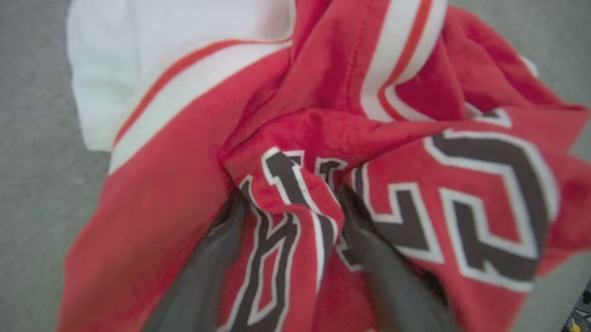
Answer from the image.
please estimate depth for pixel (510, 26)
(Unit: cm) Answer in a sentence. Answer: Judging by eye, pixel (510, 26) is 16.7 cm from the camera.
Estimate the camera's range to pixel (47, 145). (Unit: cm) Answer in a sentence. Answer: Seen from the camera, pixel (47, 145) lies at a depth of 11.5 cm.
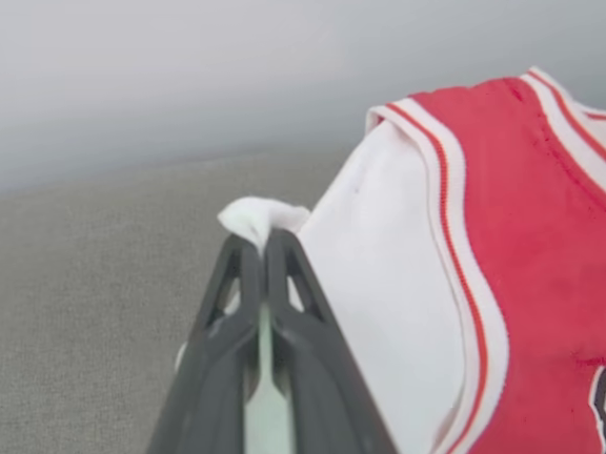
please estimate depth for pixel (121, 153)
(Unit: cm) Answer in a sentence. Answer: Judging by eye, pixel (121, 153) is 57.8 cm from the camera.
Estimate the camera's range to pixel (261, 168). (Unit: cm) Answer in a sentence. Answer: Seen from the camera, pixel (261, 168) lies at a depth of 47.0 cm.
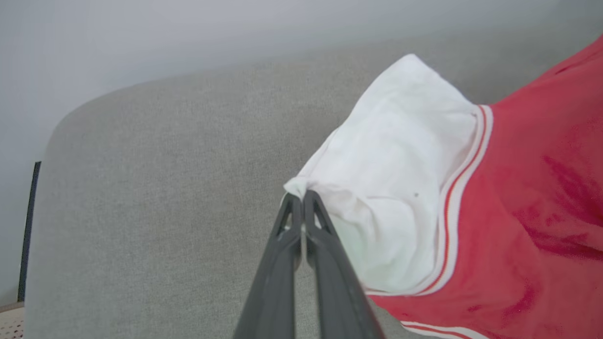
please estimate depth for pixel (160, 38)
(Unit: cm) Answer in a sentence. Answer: Judging by eye, pixel (160, 38) is 40.0 cm from the camera.
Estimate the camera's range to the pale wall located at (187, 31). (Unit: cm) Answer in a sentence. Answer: Seen from the camera, the pale wall located at (187, 31) lies at a depth of 39.5 cm.
